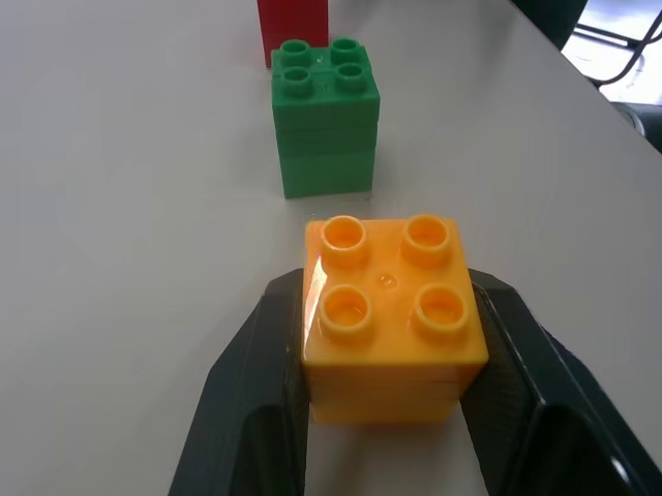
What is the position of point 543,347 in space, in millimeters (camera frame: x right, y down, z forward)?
(34, 16, 65)

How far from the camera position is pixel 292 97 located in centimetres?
11.4

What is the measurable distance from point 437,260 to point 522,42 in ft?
0.56

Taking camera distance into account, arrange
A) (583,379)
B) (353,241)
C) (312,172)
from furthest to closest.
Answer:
1. (312,172)
2. (353,241)
3. (583,379)

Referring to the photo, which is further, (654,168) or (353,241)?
(654,168)

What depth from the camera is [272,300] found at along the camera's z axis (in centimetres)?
7.6

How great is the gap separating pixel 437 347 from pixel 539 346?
1.6 centimetres

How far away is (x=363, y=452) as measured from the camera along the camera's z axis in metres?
0.08

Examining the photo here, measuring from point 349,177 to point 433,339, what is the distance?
7.7 cm

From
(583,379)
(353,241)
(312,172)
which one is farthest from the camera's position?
(312,172)

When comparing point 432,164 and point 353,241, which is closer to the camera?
point 353,241

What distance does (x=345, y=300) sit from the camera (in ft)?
0.23

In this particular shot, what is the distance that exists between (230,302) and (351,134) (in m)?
0.06

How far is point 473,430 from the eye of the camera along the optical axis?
3.06 inches

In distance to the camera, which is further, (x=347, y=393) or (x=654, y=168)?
(x=654, y=168)

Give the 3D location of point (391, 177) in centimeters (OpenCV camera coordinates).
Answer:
(2.1, -2.5, 14.1)

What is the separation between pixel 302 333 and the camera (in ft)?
0.24

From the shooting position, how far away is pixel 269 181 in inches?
5.61

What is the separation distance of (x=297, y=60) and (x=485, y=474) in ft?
0.38

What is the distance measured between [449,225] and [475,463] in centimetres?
4.7

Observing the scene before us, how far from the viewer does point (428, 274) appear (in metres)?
0.08

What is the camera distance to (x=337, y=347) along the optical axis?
0.07 meters

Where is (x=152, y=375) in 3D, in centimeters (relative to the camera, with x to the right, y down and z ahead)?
(-4.4, 3.1, 9.9)
